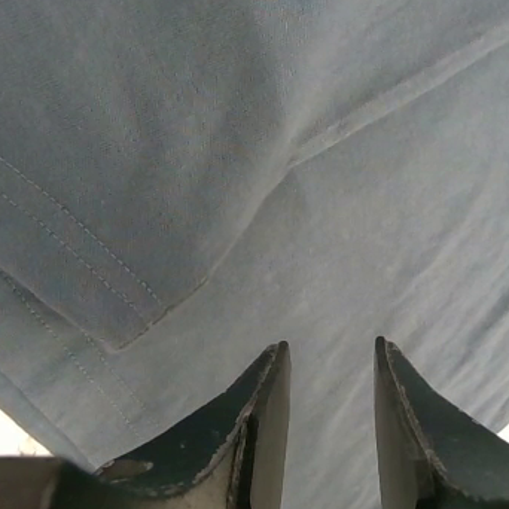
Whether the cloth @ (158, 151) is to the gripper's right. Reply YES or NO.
NO
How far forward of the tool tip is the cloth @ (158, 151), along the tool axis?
Close to 3.9cm.
